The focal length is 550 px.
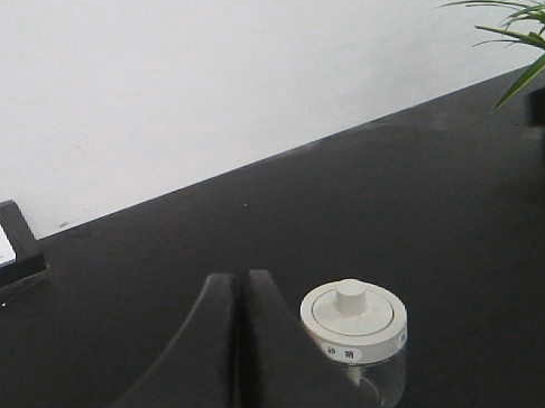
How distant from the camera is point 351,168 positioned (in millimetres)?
909

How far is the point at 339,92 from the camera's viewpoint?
3.498 feet

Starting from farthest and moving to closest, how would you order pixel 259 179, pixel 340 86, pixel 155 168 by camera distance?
pixel 340 86 > pixel 259 179 > pixel 155 168

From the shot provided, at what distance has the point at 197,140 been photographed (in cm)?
87.5

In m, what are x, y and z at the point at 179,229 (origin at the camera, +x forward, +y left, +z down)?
(0.748, 0.126, 0.035)

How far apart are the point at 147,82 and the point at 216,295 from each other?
0.73 meters

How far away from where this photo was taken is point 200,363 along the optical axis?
3.17 inches

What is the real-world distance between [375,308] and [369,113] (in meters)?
0.78

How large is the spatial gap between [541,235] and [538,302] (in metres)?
0.14

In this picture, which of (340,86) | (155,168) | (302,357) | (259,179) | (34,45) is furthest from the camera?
(340,86)

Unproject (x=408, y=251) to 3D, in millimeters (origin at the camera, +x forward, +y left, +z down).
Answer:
(663, -159, 55)

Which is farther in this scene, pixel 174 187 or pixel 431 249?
pixel 174 187

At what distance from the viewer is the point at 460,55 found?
1.30 metres

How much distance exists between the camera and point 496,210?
749mm

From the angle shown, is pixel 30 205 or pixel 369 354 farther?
pixel 30 205

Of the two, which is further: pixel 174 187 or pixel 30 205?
pixel 174 187

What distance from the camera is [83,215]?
0.78 m

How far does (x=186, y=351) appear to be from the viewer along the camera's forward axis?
0.275ft

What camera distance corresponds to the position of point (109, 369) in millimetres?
504

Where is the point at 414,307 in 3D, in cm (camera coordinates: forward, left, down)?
(56.4, -13.9, 10.2)

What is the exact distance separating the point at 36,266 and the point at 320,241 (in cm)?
34.8

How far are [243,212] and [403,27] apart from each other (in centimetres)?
59.7

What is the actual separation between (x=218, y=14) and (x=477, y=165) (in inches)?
18.52
